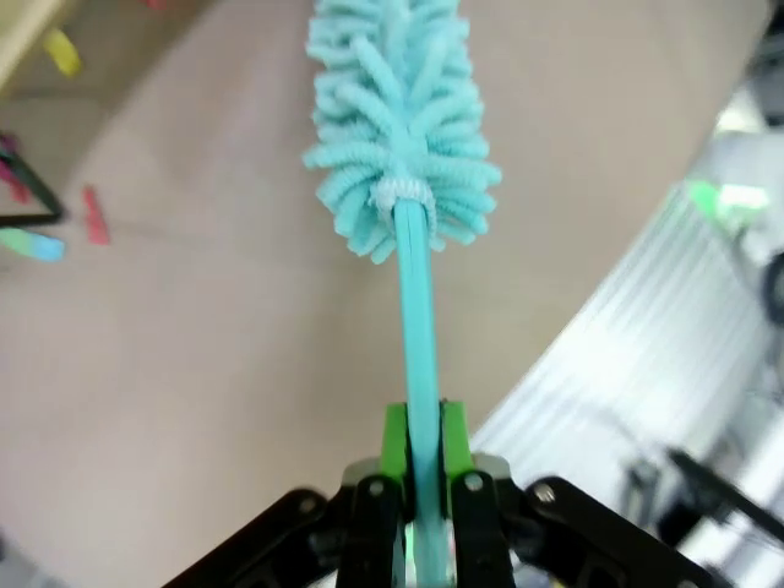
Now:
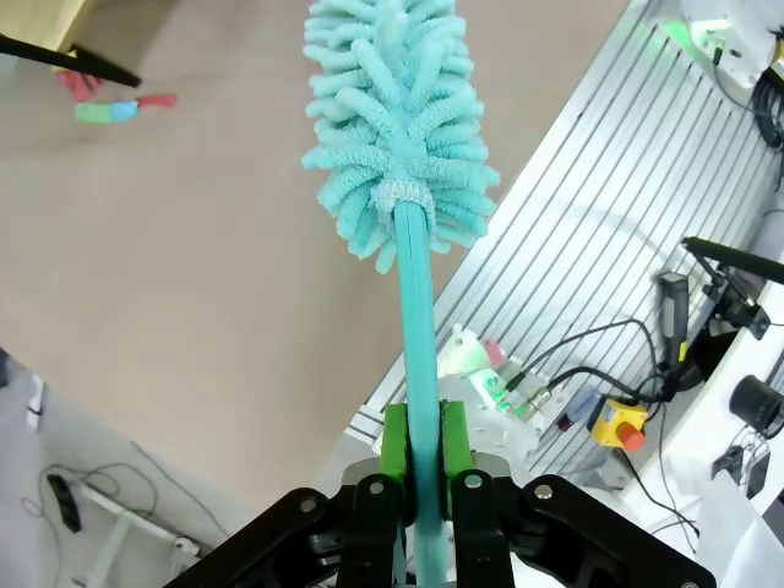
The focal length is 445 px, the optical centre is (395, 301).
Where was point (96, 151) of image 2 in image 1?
[15, 286]
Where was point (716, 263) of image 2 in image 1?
[693, 457]
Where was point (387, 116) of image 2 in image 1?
moved
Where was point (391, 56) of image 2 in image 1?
moved
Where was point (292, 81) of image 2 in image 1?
[245, 258]
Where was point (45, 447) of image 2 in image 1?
out of view
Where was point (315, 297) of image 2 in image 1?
[251, 504]
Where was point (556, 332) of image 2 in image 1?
hidden
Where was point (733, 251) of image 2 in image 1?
[718, 477]
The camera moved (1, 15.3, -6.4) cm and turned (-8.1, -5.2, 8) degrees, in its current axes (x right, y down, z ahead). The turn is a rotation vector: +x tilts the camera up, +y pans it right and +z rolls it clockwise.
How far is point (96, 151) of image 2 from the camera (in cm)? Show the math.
Same point in image 1: (15, 286)
Lens distortion: too large to triangulate
Estimated depth ≈ 39.0 cm
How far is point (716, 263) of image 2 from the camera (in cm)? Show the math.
Same point in image 1: (693, 457)
Lens distortion: too large to triangulate
Estimated depth ≈ 57.9 cm
